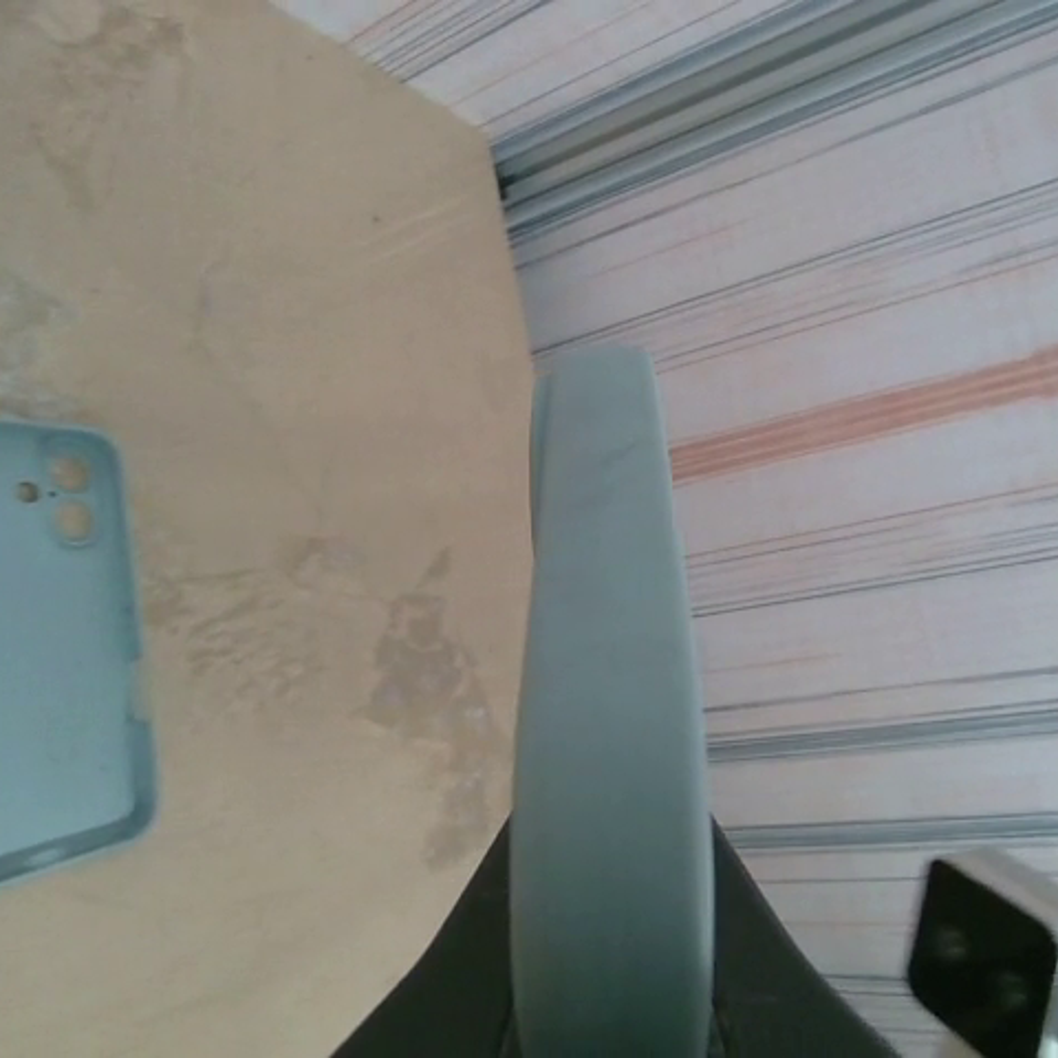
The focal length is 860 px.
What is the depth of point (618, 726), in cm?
6.5
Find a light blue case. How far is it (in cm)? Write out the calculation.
Position in the image: (31, 759)
Opposite edges: (10, 421), (36, 874)
Size in pixels = sqrt((36 - 10)^2 + (874 - 421)^2) = 454 px
Real size ≈ 15.2 cm
Depth = focal length * real size / size in pixels = 860 * 15.2 / 454 = 28.8 cm
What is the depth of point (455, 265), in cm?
57.3
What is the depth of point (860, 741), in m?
0.627
